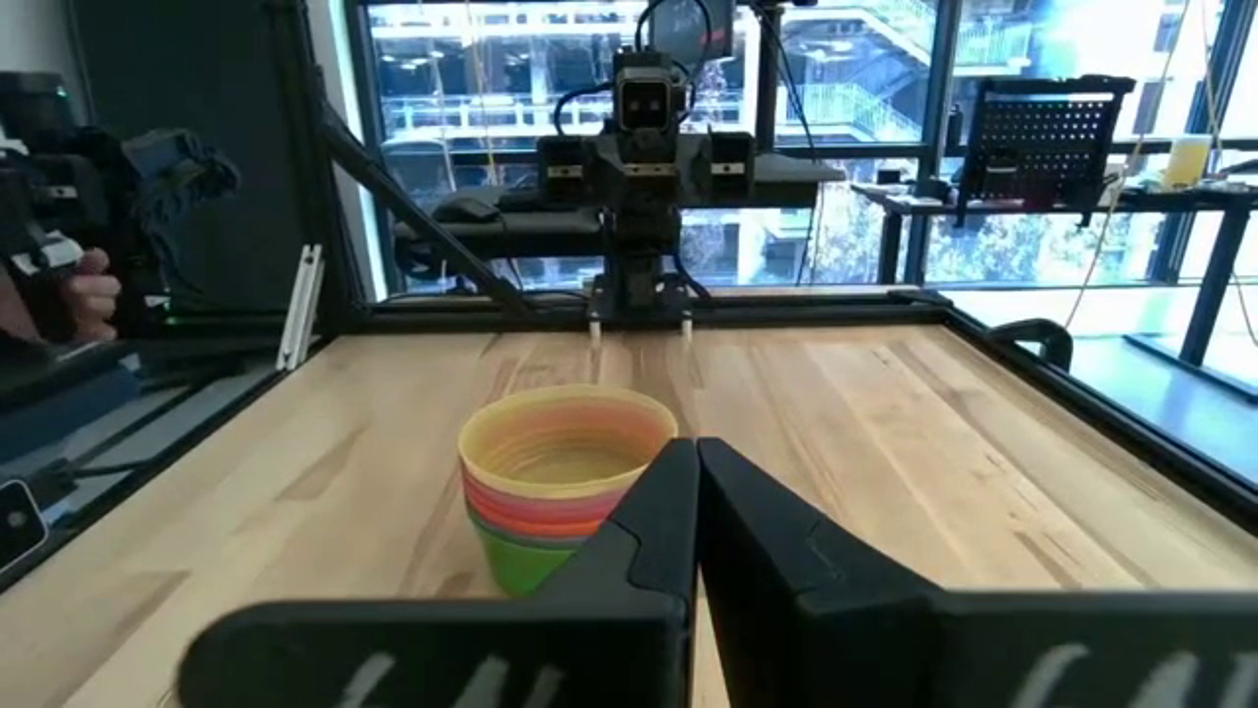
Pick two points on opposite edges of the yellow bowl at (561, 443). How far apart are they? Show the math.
Actual span ≈ 11.6 cm
Edges: (461, 454), (678, 429)
Span in pixels = √((678 − 461)² + (454 − 429)²) = 218 px
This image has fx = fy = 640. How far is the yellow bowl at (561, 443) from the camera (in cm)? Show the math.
Distance = focal length × actual span ÷ span in pixels = 640 × 11.6 ÷ 218 = 34.1 cm
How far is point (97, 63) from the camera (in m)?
2.610
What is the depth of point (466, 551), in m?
0.379
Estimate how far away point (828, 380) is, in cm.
61.7
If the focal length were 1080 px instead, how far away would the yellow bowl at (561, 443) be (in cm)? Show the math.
Distance = focal length × actual span ÷ span in pixels = 1080 × 11.6 ÷ 218 = 57.5 cm
